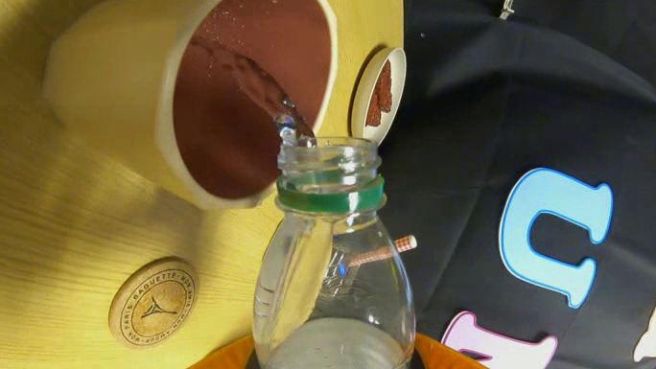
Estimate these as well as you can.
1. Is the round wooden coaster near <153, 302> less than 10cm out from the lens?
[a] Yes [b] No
b
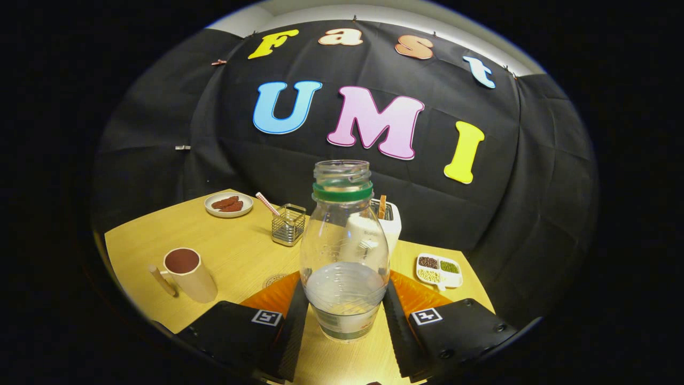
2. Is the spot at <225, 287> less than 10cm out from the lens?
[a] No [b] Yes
a
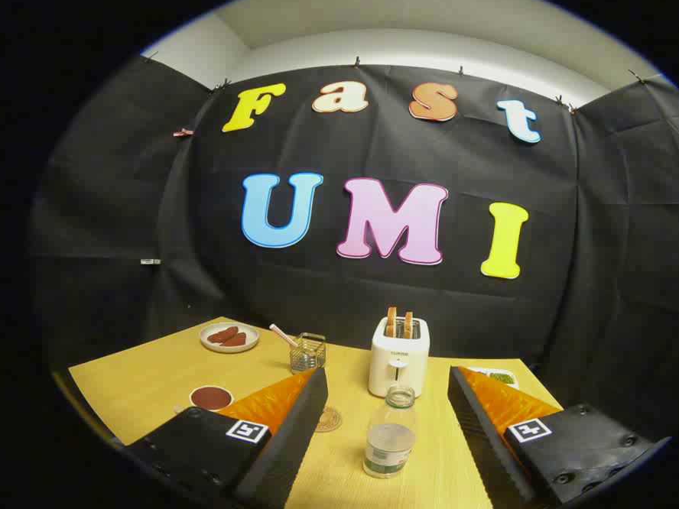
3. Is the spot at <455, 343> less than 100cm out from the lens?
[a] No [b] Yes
b
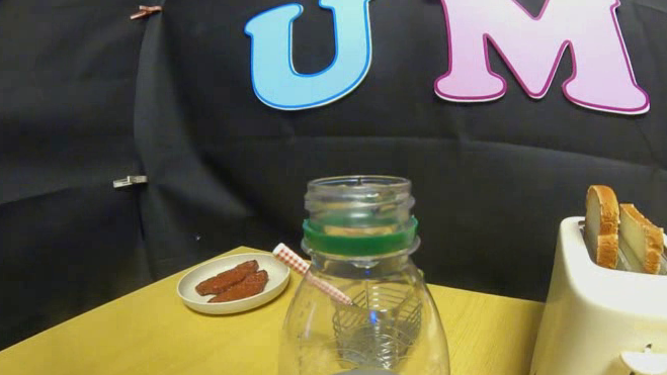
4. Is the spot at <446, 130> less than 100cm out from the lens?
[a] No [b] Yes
b
